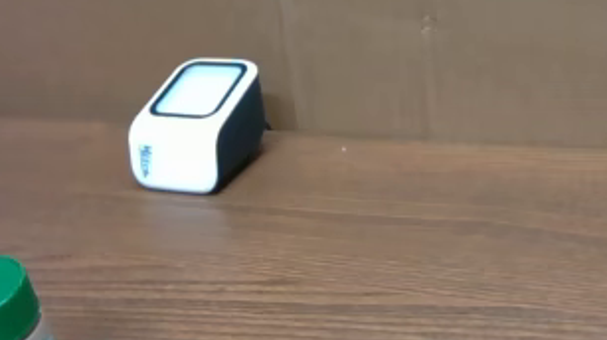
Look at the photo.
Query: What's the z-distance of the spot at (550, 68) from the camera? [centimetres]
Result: 56.7
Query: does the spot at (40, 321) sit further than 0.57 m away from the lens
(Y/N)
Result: N
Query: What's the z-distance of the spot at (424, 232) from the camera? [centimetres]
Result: 48.5
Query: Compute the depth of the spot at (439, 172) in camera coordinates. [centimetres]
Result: 57.4
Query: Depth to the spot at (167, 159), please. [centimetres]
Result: 59.1
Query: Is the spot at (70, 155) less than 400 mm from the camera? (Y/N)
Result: N
